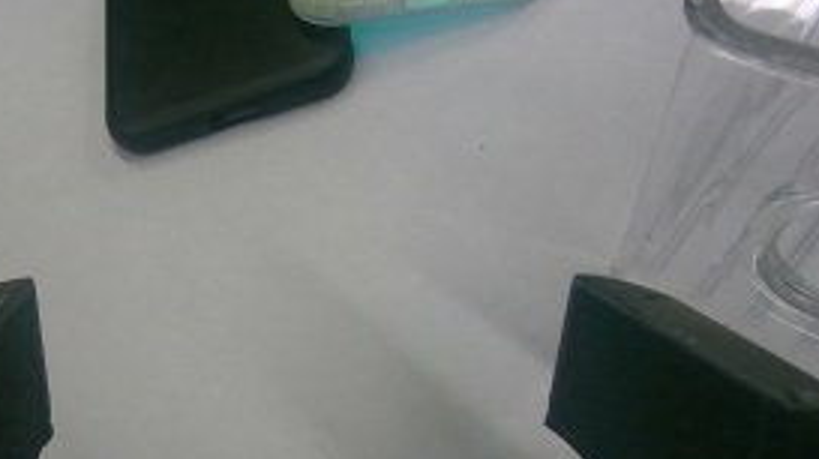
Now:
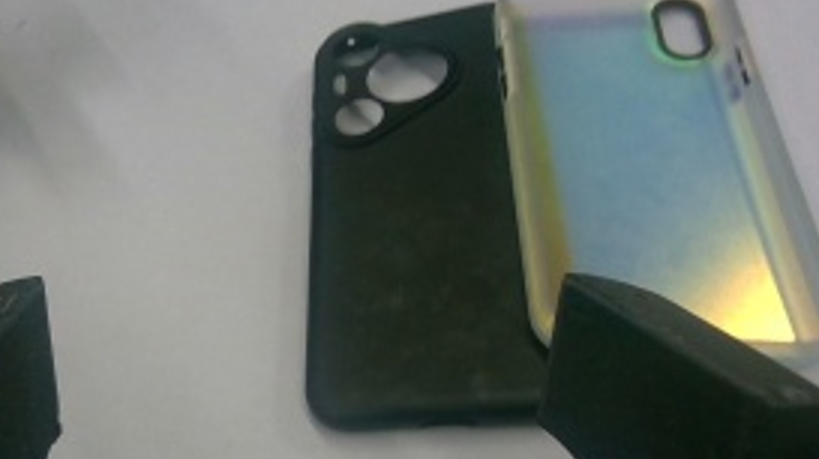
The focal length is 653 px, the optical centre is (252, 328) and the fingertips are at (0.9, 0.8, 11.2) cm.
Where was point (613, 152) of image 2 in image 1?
out of view
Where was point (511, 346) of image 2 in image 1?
[278, 31]
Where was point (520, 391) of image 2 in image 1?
[287, 64]
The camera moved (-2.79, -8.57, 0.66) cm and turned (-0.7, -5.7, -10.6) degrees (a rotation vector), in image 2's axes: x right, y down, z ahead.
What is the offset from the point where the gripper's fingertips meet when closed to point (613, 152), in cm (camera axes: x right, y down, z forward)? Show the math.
Match in image 1: out of view, so can't triangulate
Depth ≈ 20.3 cm
Right of the camera = (x − centre x) × depth ÷ focal length = (613 − 252) × 20.3 ÷ 653 = 11.2 cm
Down from the camera = (y − centre y) × depth ÷ focal length = (152 − 328) × 20.3 ÷ 653 = -5.5 cm
From the fingertips = (right, down, depth) − fingertips = (11.2, -5.5, 20.3) − (0.9, 0.8, 11.2) = (10.3, -6.3, 9.1) cm
If I closed now, would that point be between the fingertips? no
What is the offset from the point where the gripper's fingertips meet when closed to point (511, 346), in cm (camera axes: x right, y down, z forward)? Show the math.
Match in image 1: (278, 31)
Lens distortion: small
With the camera's turn undone = (278, 31) rotated by (0.7, 5.7, 10.6) degrees = (400, 33)
Parallax in y = 33 − 346 = -313 px
Pixels from centre = 33 − 328 = -295 px
Depth = (focal length × move down − pixels from centre × move ahead) ÷ parallax = (653 × (-8.57) − (-295) × 0.66) ÷ (-313) = (-5596.21 − (-194.7)) ÷ (-313) = -5401.51 ÷ (-313) = 17.3 cm
Right of the camera = (x − centre x) × depth ÷ focal length = (511 − 252) × 17.3 ÷ 653 = 6.9 cm
Down from the camera = (y − centre y) × depth ÷ focal length = (346 − 328) × 17.3 ÷ 653 = 0.5 cm
From the fingertips = (right, down, depth) − fingertips = (6.9, 0.5, 17.3) − (0.9, 0.8, 11.2) = (6.0, -0.3, 6.1) cm
If I closed now, would that point be between the fingertips? no
